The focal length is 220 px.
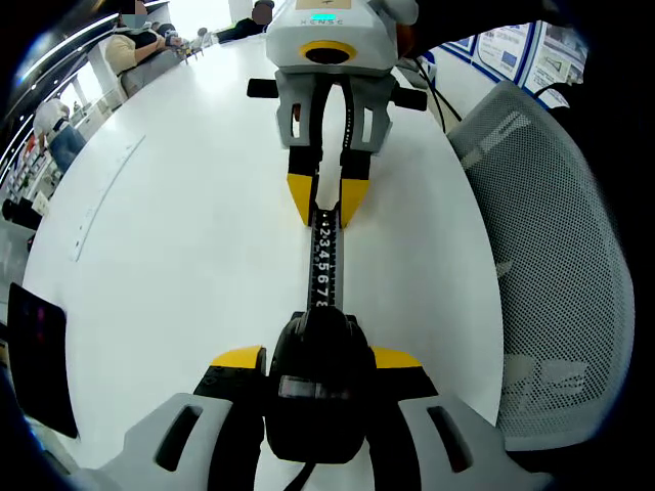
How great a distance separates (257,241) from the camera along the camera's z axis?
19.3 centimetres

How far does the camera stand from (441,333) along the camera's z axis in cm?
16.5

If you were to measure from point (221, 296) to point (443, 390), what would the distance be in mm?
219

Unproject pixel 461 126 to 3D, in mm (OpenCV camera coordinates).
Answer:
(217, -193, 249)

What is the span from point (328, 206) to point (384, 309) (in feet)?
0.366

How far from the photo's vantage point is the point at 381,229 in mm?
205

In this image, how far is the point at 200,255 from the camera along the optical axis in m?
0.185

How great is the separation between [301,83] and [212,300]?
0.621 ft

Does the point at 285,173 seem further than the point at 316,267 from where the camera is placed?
Yes

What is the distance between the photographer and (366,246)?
197 mm

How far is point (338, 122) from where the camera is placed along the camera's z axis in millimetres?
277

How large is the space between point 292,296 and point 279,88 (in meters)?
0.165

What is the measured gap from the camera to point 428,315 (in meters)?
0.173

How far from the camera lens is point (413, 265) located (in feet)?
0.625

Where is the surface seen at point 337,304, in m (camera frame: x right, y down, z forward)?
(0.011, 0.045, 0.169)

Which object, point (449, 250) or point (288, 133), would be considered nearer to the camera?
point (288, 133)

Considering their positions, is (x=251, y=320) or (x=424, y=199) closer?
(x=251, y=320)

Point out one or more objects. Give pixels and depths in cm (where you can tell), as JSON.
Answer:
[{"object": "case", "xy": [320, 381], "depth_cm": 8.0}, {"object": "grey mesh chair", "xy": [542, 257]}]
